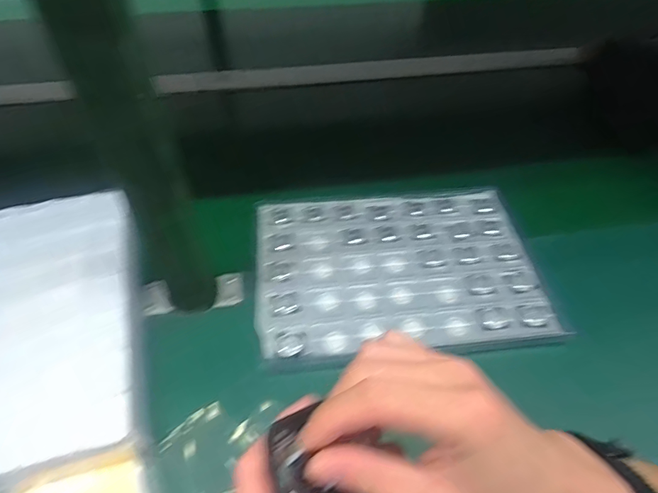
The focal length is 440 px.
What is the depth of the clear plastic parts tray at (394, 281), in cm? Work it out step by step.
Edge pixels: (255, 285), (534, 265)
True span ≈ 32.1 cm
Apparent span = sqrt((534 - 255)^2 + (285 - 265)^2) = 280 px
Distance = focal length * true span / apparent span = 440 * 32.1 / 280 = 50.4 cm
